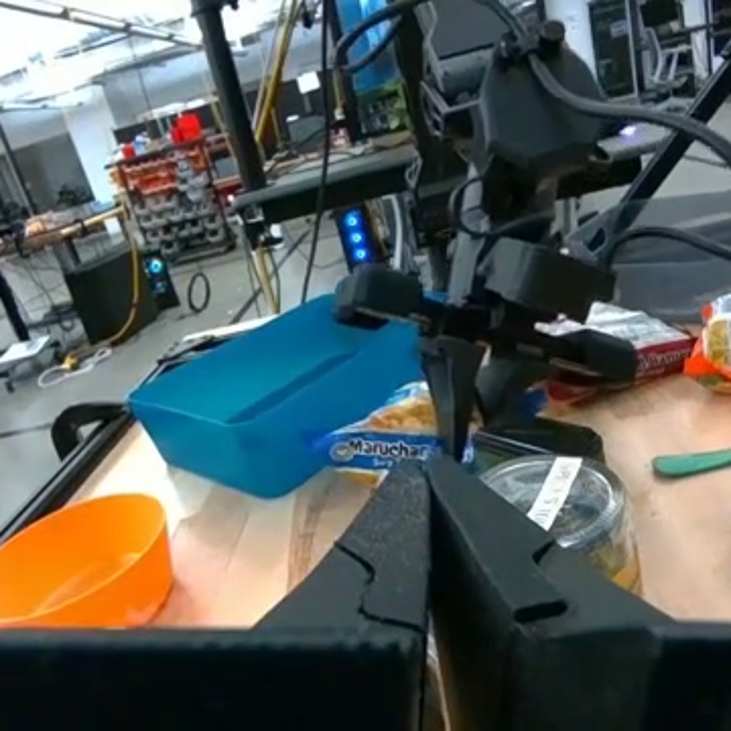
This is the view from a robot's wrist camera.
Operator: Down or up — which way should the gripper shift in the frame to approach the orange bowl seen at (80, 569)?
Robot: down
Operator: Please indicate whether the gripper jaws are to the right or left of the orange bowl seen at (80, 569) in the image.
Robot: right
